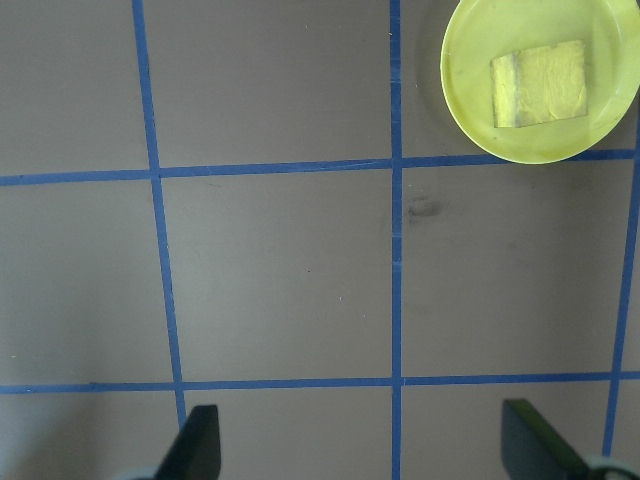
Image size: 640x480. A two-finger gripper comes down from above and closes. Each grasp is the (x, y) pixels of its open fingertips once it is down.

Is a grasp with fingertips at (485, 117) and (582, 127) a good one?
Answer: Yes

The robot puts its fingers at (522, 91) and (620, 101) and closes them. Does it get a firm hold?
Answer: No

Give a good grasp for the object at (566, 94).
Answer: [[532, 41], [538, 131]]

